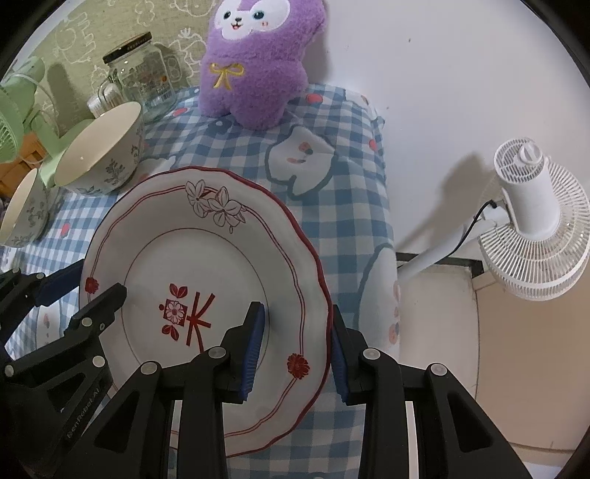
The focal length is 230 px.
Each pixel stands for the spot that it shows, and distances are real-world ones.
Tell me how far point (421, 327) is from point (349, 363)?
0.98 metres

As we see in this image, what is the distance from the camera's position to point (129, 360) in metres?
0.12

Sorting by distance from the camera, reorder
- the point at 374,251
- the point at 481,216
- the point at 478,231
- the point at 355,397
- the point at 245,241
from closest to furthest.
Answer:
the point at 355,397, the point at 245,241, the point at 374,251, the point at 481,216, the point at 478,231

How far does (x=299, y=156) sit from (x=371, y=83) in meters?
0.21

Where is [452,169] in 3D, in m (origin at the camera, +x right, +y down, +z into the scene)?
(0.362, -0.189, 0.398)

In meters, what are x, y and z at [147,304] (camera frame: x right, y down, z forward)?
(-0.100, 0.036, 0.129)

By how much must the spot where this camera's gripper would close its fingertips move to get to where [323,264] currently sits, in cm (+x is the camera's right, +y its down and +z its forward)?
(2.2, -2.8, 4.3)

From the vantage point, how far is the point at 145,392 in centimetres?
5.2

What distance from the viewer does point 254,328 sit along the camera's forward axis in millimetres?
96

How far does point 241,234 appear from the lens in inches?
4.87

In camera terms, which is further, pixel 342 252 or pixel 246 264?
pixel 342 252

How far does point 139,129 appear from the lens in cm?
16.3

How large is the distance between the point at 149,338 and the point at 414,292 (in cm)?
101.2

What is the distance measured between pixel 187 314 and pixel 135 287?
0.154 ft

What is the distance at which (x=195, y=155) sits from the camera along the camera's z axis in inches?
8.23

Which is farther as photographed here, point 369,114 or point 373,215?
point 369,114

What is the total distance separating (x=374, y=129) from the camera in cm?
30.0

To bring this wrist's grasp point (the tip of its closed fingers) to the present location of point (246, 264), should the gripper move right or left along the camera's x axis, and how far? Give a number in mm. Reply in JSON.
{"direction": "left", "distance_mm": 28}

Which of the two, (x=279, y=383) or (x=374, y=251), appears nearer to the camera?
(x=279, y=383)

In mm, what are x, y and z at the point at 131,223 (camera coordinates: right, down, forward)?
(-108, -20, 123)

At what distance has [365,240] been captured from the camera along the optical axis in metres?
0.17

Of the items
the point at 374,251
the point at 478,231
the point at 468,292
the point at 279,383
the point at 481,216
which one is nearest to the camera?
the point at 279,383

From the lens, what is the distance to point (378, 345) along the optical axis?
14.7 centimetres

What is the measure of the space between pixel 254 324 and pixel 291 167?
0.508 ft

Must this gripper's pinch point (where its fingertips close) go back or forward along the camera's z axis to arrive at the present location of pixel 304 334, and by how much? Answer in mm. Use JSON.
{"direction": "back", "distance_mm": 28}

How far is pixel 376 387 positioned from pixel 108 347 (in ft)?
0.55

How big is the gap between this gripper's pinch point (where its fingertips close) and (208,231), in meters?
0.07
